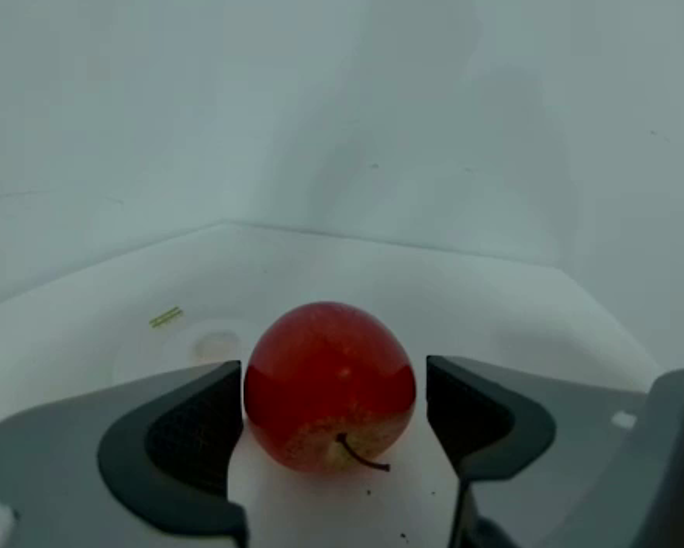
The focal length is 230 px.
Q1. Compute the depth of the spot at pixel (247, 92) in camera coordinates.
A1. 43.6 centimeters

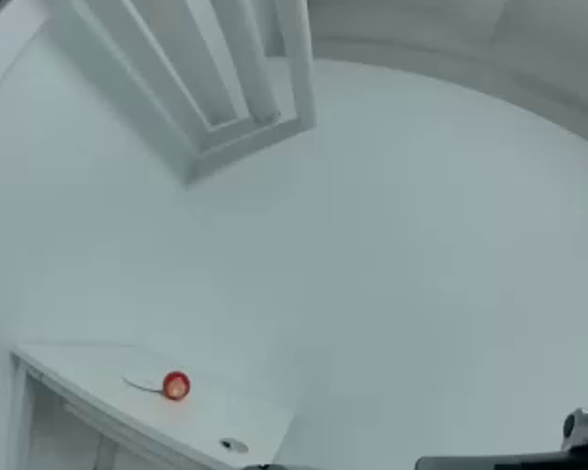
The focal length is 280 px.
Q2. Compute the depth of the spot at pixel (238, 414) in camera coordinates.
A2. 71.3 centimeters

